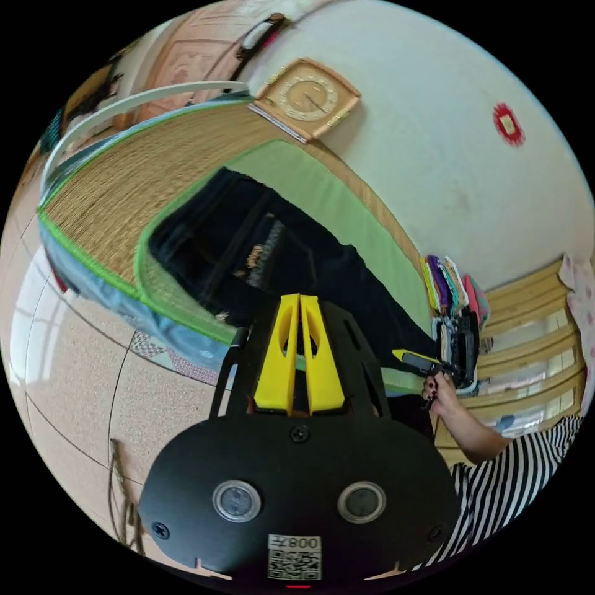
The spot at column 334, row 251 is at a depth of 44 centimetres.
The estimated depth of the spot at column 386, row 352 from the camera is 47 centimetres.
The camera is separated from the spot at column 358, row 223 by 65 centimetres.
The range from the camera to the spot at column 211, row 186 is 24 centimetres.
